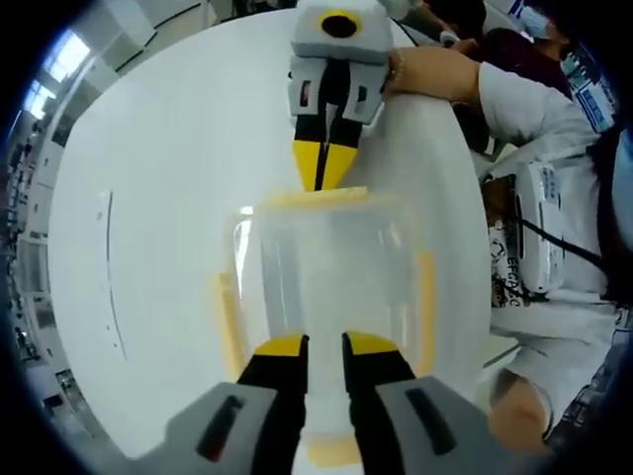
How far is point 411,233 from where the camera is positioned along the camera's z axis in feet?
0.685

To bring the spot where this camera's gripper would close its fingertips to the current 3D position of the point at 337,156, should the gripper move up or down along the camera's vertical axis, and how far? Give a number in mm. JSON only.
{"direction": "up", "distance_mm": 109}

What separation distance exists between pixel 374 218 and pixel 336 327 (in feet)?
0.388

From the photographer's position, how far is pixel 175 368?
0.624 ft

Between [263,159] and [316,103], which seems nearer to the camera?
[316,103]

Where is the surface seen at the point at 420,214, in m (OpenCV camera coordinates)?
(0.109, -0.025, 0.211)

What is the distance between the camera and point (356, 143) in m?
0.142

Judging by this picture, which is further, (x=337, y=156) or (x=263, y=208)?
(x=263, y=208)

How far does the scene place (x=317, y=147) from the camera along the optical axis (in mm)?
143

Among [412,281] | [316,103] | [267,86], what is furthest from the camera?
[267,86]

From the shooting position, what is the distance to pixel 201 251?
0.679 feet

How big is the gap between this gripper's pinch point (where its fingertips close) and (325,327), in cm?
8.5

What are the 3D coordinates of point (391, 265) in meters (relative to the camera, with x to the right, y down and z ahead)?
(0.071, 0.029, 0.205)

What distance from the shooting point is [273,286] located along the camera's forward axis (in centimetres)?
20.3

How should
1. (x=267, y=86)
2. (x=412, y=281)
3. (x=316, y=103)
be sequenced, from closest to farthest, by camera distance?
1. (x=316, y=103)
2. (x=412, y=281)
3. (x=267, y=86)

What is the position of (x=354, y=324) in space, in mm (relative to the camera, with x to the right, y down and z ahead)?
(33, 89, 199)

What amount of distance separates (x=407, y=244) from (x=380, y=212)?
0.046m

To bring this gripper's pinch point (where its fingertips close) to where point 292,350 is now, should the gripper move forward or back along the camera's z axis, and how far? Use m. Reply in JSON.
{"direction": "back", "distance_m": 0.037}

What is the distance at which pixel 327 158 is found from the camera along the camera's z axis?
14.4cm

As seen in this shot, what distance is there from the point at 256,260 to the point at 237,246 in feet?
0.085

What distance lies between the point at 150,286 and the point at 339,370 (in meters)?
0.259

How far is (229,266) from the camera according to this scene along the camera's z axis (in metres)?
0.205

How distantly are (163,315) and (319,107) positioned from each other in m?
0.293

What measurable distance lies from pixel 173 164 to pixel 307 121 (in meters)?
0.206

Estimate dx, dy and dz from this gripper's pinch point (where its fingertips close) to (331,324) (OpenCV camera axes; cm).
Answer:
(1.2, 3.8, 7.5)

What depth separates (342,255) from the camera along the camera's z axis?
0.206m
